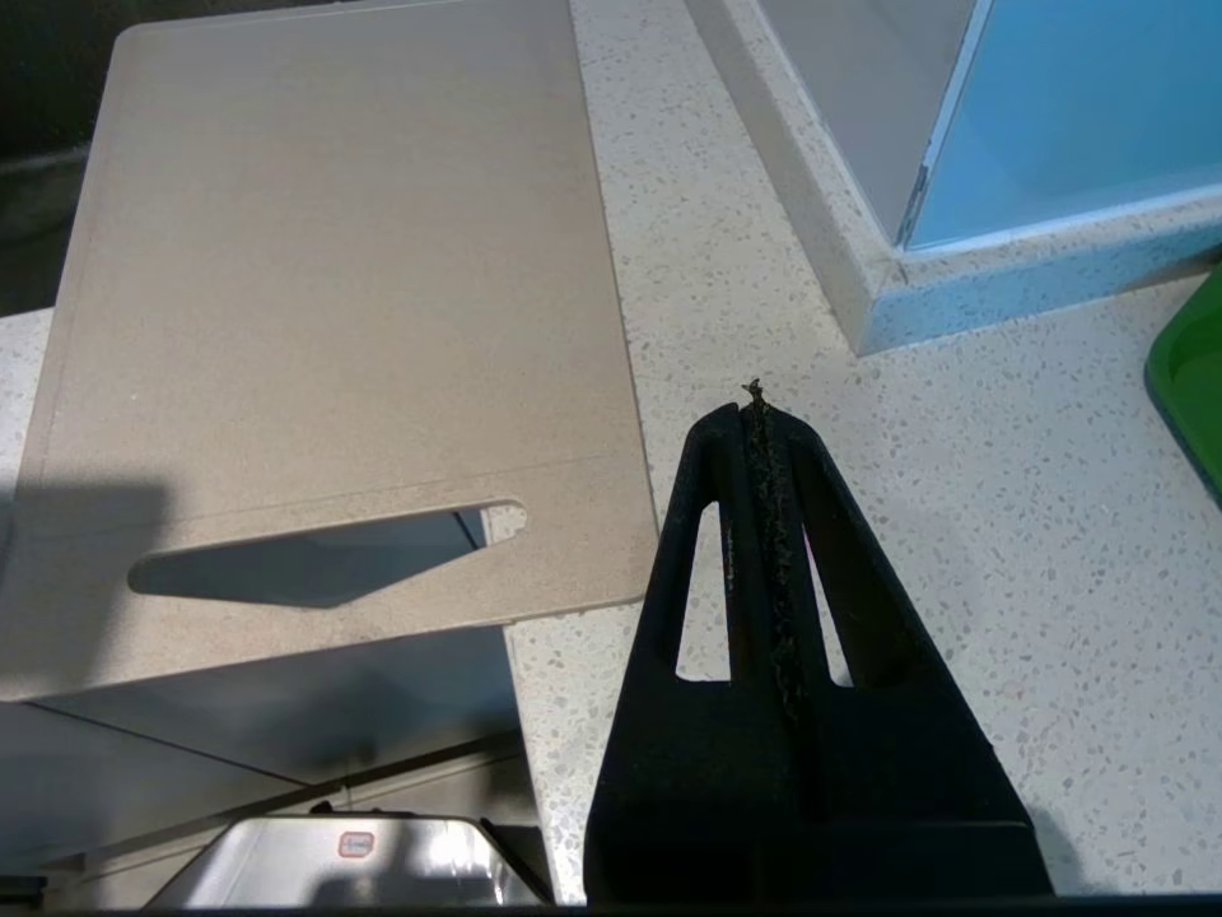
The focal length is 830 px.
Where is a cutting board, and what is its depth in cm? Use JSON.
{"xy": [339, 361], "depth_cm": 34.8}
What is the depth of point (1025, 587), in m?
0.303
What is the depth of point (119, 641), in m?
0.290
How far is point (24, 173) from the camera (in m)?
0.707
